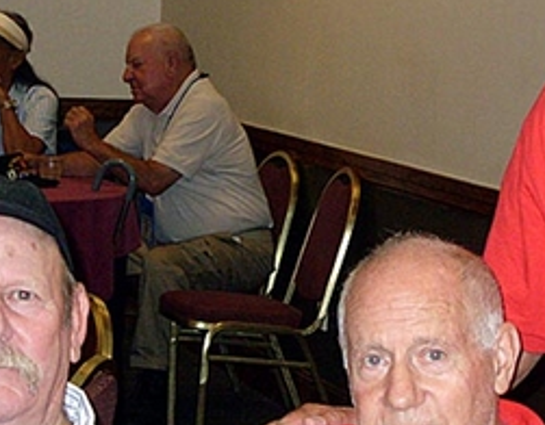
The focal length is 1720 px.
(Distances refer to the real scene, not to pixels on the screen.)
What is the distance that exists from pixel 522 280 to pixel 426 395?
1.40 feet

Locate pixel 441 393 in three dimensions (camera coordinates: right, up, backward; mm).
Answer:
(191, -205, -1929)

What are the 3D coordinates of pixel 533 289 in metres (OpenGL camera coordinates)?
(0.35, -0.10, -2.30)

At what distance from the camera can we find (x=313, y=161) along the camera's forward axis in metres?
6.97

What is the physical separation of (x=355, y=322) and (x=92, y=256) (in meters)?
3.74

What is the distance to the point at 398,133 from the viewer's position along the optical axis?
6108 mm

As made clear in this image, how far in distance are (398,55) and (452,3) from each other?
1.65 ft

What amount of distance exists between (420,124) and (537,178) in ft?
12.0

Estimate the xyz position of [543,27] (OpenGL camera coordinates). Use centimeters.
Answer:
(79, 54, -498)

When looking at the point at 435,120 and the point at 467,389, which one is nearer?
the point at 467,389

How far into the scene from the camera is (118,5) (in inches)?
366

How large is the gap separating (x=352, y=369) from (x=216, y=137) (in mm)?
4846

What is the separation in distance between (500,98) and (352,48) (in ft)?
4.57

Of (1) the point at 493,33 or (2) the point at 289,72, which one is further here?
(2) the point at 289,72

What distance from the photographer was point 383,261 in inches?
78.0

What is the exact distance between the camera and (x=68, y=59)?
30.3ft

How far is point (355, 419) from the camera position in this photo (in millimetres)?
2078

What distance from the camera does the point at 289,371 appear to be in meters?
6.54

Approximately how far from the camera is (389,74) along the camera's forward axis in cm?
620

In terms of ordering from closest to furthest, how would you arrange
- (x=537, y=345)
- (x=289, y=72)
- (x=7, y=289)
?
1. (x=7, y=289)
2. (x=537, y=345)
3. (x=289, y=72)

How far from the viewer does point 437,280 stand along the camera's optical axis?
6.43 feet

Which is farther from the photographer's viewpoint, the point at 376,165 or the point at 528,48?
the point at 376,165

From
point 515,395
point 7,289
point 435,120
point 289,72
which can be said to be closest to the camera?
point 7,289
